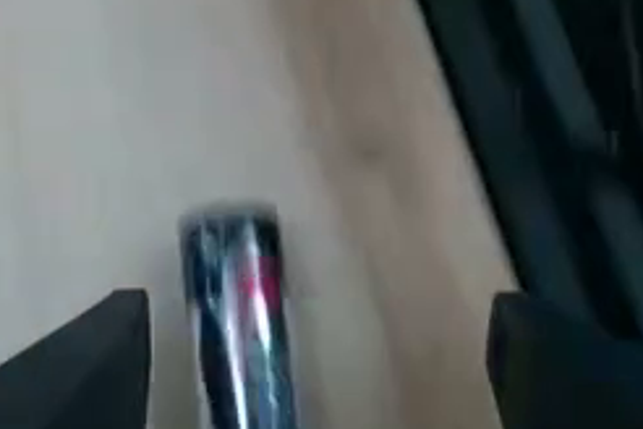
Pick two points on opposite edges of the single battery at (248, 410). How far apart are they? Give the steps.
True size ≈ 1.2 cm
Endpoints: (205, 415), (296, 406)
Apparent size = √((296 - 205)² + (415 - 406)²) = 91 px
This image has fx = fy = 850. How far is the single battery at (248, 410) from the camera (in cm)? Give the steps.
Distance from the camera = focal length · true size / apparent size = 850 · 1.2 / 91 = 11.2 cm
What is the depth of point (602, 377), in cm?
8.0
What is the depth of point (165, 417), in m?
0.118
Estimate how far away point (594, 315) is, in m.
0.123
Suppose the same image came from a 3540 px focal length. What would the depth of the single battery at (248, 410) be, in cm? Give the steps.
Distance from the camera = focal length · true size / apparent size = 3540 · 1.2 / 91 = 46.7 cm
